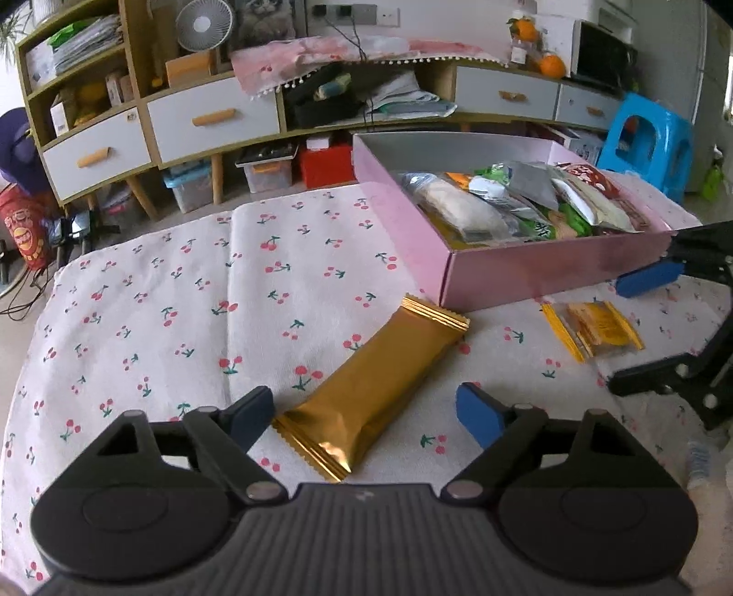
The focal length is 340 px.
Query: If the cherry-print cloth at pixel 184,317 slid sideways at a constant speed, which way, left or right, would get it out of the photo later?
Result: right
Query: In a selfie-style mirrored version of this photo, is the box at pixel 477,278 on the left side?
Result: yes
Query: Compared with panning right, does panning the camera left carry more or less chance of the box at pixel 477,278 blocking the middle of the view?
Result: less
